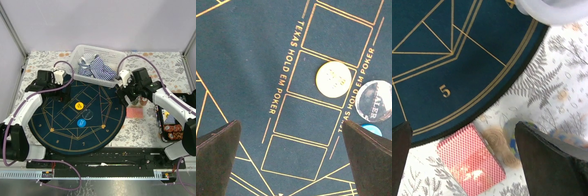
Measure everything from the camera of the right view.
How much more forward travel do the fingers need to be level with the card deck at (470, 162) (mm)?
19 mm
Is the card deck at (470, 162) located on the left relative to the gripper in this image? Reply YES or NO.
NO
